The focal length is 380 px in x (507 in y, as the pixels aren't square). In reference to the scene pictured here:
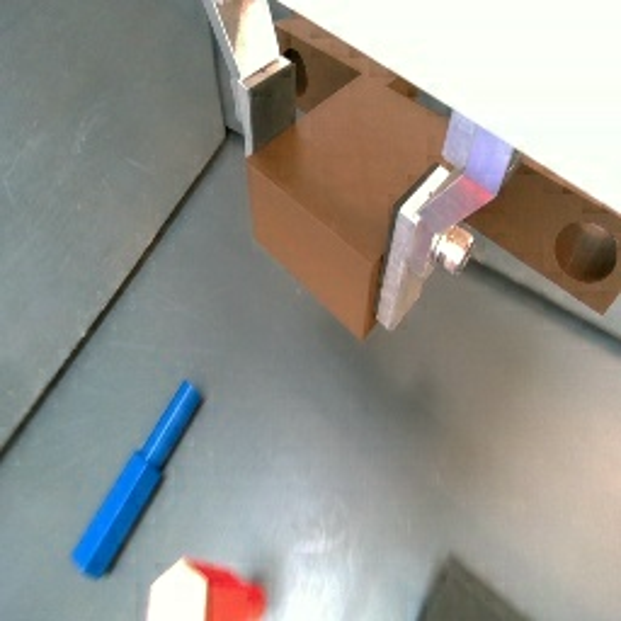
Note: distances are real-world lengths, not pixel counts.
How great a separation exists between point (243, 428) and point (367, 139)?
161mm

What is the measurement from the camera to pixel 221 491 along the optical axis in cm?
24.1

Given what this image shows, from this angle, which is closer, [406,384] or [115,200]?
[406,384]

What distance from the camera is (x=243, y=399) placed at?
0.860ft

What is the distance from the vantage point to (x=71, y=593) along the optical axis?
0.758ft

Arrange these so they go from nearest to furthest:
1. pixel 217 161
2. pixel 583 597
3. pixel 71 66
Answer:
1. pixel 583 597
2. pixel 71 66
3. pixel 217 161

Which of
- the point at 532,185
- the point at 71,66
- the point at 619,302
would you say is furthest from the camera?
the point at 71,66

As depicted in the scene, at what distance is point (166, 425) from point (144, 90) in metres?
0.208

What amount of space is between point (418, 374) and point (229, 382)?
0.425ft

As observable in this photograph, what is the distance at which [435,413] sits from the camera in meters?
0.241

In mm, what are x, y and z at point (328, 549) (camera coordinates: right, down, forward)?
(15, 103, 221)

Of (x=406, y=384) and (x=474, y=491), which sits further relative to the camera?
(x=406, y=384)

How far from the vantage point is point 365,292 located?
0.434 ft

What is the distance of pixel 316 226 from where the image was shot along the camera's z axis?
0.457 feet

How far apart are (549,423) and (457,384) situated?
0.180ft

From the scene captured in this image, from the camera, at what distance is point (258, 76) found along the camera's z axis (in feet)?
0.484

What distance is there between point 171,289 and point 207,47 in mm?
171

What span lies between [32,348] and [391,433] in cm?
25.8

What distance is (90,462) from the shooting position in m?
0.261

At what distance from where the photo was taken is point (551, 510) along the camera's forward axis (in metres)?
0.212

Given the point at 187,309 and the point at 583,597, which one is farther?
the point at 187,309

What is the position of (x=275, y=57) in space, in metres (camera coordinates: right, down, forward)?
(-0.011, -0.077, 0.152)

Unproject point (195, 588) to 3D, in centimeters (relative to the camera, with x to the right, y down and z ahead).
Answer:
(-3.8, 7.2, 13.1)
